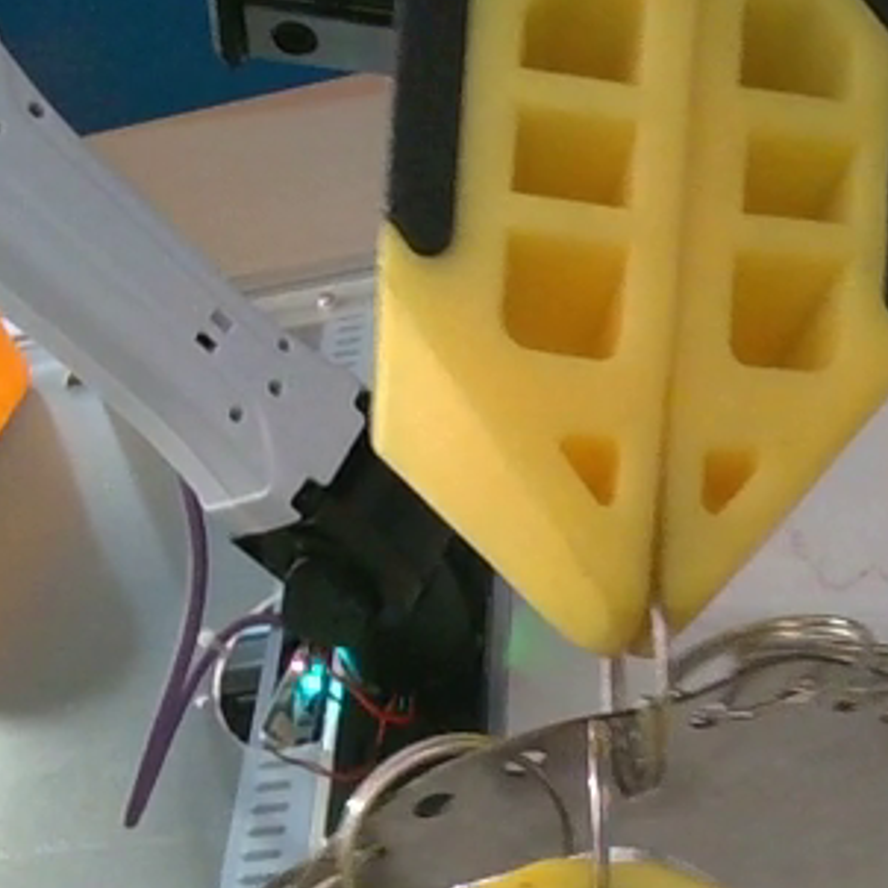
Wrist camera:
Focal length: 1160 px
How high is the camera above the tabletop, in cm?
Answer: Around 45.1 cm.
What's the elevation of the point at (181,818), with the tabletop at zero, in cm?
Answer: Around 0.0 cm.
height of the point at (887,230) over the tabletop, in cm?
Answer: Around 38.1 cm.
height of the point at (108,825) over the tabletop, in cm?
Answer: Around 0.0 cm.
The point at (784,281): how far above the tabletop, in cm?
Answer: Around 38.1 cm.
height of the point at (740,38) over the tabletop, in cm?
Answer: Around 39.5 cm.
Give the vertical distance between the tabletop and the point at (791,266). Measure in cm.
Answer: Around 38.2 cm.
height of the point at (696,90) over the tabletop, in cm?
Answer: Around 39.4 cm.
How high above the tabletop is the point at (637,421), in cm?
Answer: Around 38.0 cm.
